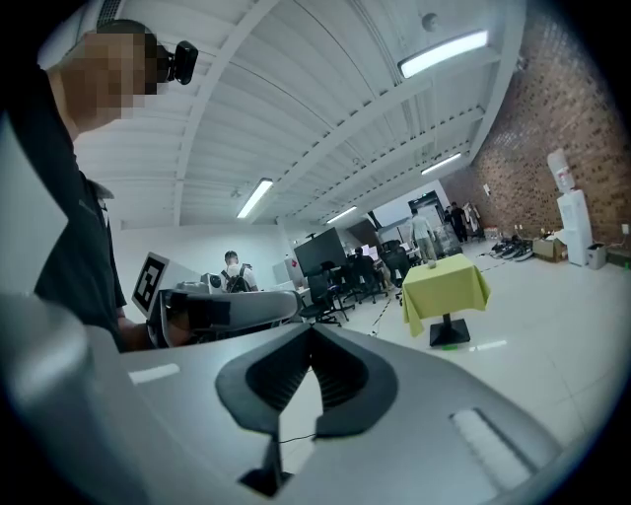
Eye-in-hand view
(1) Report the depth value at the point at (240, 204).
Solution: About 298.2 centimeters.
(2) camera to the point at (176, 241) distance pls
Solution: Depth: 232.2 centimeters.
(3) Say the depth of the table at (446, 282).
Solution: Roughly 91.4 centimeters.
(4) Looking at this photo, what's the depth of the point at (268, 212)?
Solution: About 390.6 centimeters.
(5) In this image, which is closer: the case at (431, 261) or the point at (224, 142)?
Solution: The case at (431, 261), I think.
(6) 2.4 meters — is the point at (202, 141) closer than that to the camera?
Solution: yes
